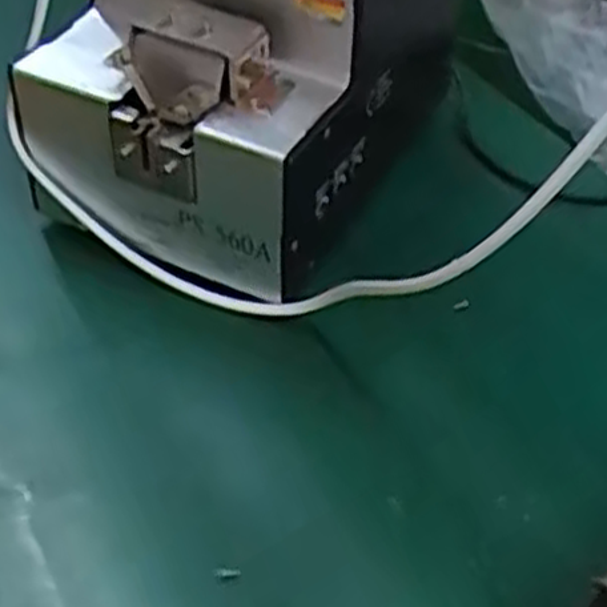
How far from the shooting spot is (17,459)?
35.1 centimetres

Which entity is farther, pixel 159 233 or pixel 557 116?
pixel 557 116

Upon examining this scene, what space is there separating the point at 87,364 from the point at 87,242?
0.06 m

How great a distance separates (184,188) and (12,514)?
131mm

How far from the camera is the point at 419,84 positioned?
45.4 centimetres

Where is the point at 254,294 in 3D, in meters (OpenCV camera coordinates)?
(-0.019, -0.004, 0.394)

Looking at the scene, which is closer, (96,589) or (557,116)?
(96,589)

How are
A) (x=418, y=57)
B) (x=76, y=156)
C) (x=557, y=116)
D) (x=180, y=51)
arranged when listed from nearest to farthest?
1. (x=180, y=51)
2. (x=76, y=156)
3. (x=418, y=57)
4. (x=557, y=116)

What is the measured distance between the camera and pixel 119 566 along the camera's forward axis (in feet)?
1.06

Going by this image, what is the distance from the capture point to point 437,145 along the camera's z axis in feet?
1.64

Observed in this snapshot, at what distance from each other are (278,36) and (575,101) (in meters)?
0.19

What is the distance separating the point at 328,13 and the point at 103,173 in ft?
0.35

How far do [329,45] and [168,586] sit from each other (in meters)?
0.20

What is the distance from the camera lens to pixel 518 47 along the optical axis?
1.670ft

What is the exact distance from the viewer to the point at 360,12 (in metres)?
0.36

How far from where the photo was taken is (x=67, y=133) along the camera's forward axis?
382 mm

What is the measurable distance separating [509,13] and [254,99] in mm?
206

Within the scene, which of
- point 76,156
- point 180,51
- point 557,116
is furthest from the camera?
point 557,116

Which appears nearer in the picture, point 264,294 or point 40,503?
point 40,503

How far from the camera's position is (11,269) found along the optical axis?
1.350 ft

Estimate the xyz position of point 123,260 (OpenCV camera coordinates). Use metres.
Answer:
(-0.074, -0.018, 0.411)

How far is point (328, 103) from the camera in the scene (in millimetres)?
365

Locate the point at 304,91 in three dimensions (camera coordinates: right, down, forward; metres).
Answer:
(0.000, -0.080, 0.368)
